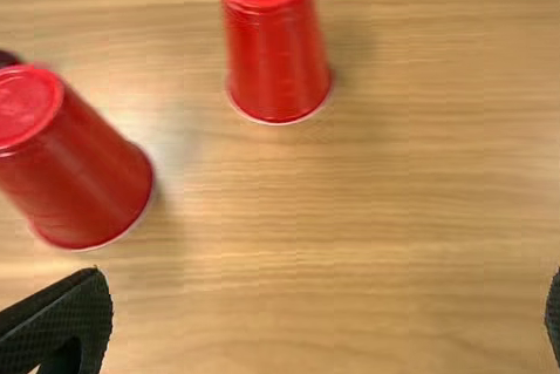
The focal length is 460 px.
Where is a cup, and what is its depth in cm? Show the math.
Position in the image: (80, 181)
Endpoints: (11, 199), (91, 109)
Span in the image = √((91 - 11)² + (199 - 109)²) = 120 px
Real span ≈ 7.2 cm
Depth = focal length · real span / span in the image = 460 · 7.2 / 120 = 27.6 cm
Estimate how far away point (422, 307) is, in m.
0.306
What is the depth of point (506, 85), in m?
0.408
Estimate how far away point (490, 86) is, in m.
0.408
